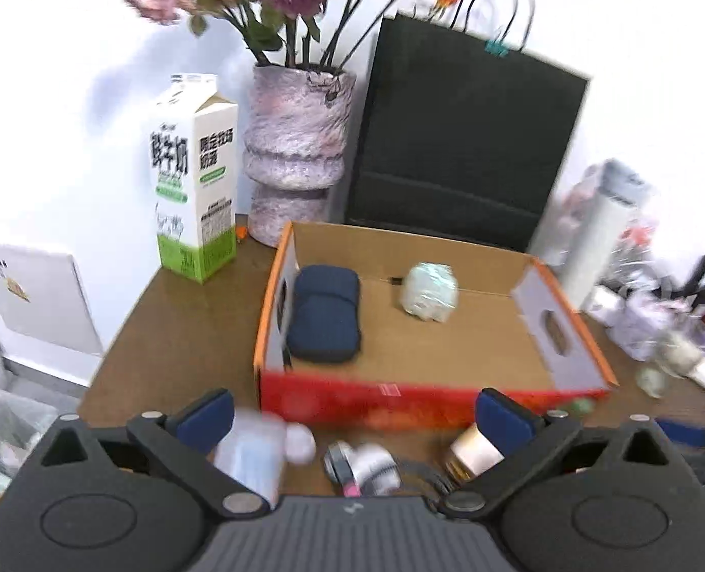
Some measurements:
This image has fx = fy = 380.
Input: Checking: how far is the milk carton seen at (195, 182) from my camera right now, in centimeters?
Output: 34.6 cm
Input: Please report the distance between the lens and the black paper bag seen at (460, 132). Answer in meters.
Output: 0.409 m
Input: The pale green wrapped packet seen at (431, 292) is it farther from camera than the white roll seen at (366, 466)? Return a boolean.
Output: true
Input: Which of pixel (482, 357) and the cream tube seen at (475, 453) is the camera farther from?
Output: pixel (482, 357)
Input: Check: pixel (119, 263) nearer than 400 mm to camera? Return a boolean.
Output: false
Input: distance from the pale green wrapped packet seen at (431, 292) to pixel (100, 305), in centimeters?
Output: 74.3 cm
